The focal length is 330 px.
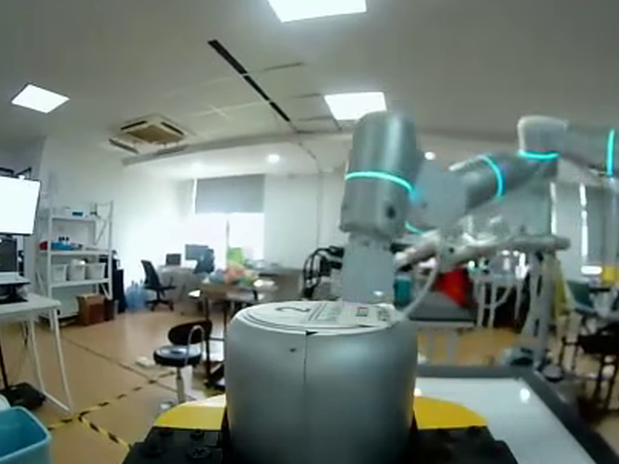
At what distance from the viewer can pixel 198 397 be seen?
199.3 cm

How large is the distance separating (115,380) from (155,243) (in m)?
3.621

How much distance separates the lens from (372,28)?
6.503 feet

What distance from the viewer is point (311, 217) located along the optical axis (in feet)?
16.438

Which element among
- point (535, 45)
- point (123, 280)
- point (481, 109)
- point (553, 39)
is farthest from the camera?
point (123, 280)

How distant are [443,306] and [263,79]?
245.0cm

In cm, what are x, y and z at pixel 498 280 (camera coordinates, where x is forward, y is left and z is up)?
(407.9, -270.7, -65.5)

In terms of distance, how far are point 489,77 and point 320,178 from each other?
121.50 inches

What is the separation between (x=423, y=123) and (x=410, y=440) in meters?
4.036

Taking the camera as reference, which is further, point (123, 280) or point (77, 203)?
point (123, 280)

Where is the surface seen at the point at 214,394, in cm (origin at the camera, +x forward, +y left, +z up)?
(208.8, 70.9, -116.3)

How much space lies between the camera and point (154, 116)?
3.404 m

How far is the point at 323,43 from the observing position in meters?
2.223

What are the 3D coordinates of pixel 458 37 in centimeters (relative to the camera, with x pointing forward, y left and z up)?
(190.7, -106.2, 146.3)

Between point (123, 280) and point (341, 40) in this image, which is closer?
point (341, 40)

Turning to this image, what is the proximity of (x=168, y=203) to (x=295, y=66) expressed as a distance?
13.248 ft

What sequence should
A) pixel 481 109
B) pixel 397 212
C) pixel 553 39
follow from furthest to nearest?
pixel 481 109, pixel 553 39, pixel 397 212

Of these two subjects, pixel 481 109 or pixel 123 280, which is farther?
pixel 123 280

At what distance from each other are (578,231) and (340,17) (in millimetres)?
4297

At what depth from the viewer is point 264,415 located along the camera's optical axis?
0.231 ft

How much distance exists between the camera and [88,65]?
2.053 m

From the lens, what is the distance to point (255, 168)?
519.5cm

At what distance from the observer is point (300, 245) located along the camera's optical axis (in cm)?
500.9
